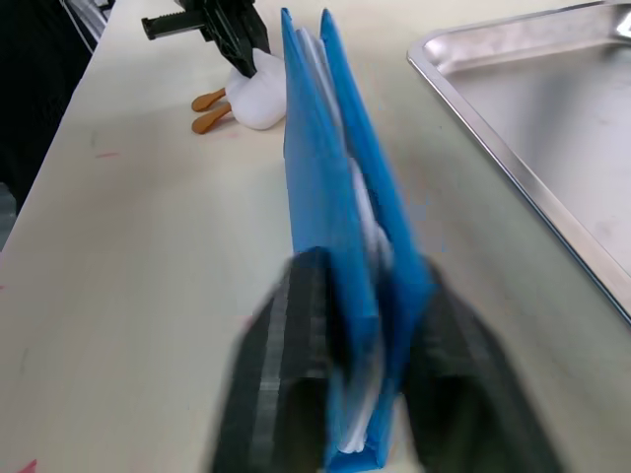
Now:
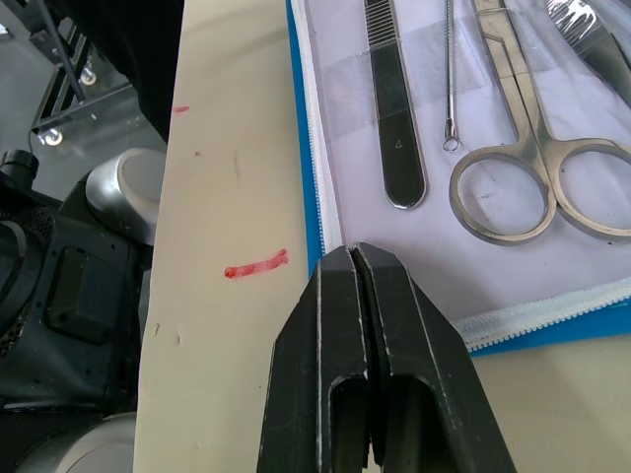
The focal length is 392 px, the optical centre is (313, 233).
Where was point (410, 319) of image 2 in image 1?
on the gripper
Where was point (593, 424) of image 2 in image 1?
out of view
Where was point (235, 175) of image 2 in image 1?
[40, 356]
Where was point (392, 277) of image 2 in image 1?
on the gripper
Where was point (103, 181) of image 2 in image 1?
out of view
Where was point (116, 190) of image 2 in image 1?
out of view
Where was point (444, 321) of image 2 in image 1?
on the gripper
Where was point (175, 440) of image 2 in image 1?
out of view
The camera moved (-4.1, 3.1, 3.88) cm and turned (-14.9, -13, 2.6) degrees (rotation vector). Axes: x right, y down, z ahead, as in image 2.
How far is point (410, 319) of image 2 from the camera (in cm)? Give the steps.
In image 1: it moves with the camera, so can't triangulate
Depth ≈ 6.6 cm
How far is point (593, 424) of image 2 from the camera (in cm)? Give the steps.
In image 1: out of view, so can't triangulate
Depth ≈ 7.9 cm
